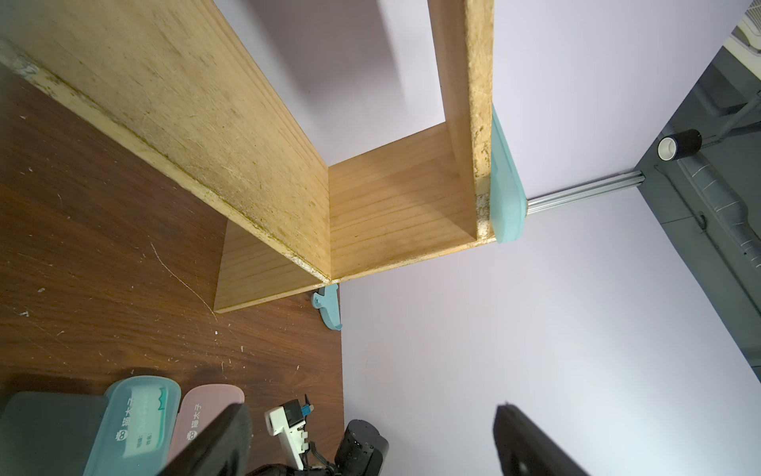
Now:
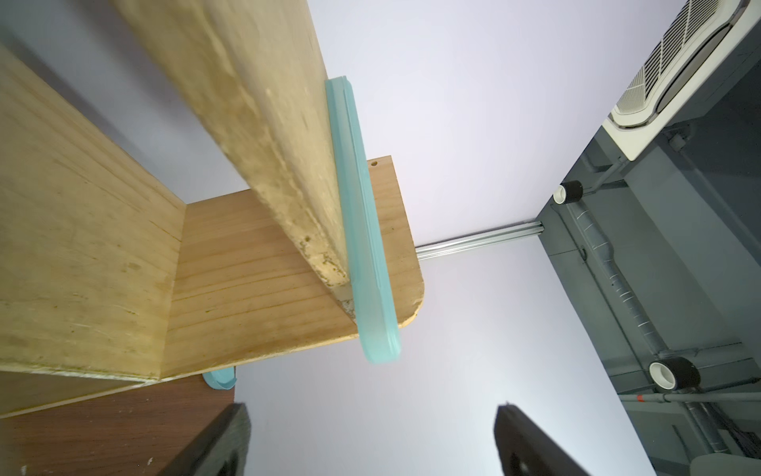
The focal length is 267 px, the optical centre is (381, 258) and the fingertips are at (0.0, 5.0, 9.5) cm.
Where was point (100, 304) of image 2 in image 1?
[304, 222]
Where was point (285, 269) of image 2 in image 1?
[410, 203]
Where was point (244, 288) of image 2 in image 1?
[380, 219]
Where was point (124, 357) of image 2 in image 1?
[316, 259]
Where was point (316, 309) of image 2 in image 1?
[437, 228]
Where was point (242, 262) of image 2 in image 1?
[376, 201]
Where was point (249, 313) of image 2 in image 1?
[386, 235]
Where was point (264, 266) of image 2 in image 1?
[393, 203]
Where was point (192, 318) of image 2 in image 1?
[346, 241]
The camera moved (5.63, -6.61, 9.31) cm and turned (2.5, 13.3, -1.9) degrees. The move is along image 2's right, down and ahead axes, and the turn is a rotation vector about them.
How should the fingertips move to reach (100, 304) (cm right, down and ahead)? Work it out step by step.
Same point in image 1: (304, 222)
Lens distortion: small
With the camera's turn undone = (304, 222) rotated by (-2.5, -13.3, 1.9) degrees = (233, 227)
Parallax in x = 233 − 100 = 133 px
Pixels from centre = 233 − 381 = -148 px
Depth = (focal length × move right − pixels from centre × move ahead) ÷ parallax = (267 × 5.63 − (-148) × 9.31) ÷ 133 = (1503.21 − (-1377.88)) ÷ 133 = 2881.09 ÷ 133 = 21.7 cm
Right of the camera ≈ -22.9 cm
Down from the camera ≈ 3.4 cm
From the fingertips = (right, down, depth) − fingertips = (-22.9, 3.4, 21.7) − (0.0, 5.0, 9.5) = (-22.9, -1.6, 12.2) cm
Would the fingertips close on that exact spot? no
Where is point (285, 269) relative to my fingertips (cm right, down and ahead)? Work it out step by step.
Same point in image 1: (410, 203)
Lens distortion: small
With the camera's turn undone = (410, 203) rotated by (-2.5, -13.3, 1.9) degrees = (349, 215)
Parallax in x = 349 − 285 = 64 px
Pixels from centre = 349 − 381 = -32 px
Depth = (focal length × move right − pixels from centre × move ahead) ÷ parallax = (267 × 5.63 − (-32) × 9.31) ÷ 64 = (1503.21 − (-297.92)) ÷ 64 = 1801.13 ÷ 64 = 28.1 cm
Right of the camera = (x − centre x) × depth ÷ focal length = (285 − 381) × 28.1 ÷ 267 = -10.1 cm
Down from the camera = (y − centre y) × depth ÷ focal length = (269 − 258) × 28.1 ÷ 267 = 1.2 cm
From the fingertips = (right, down, depth) − fingertips = (-10.1, 1.2, 28.1) − (0.0, 5.0, 9.5) = (-10.1, -3.8, 18.6) cm
Would the fingertips close on that exact spot? no
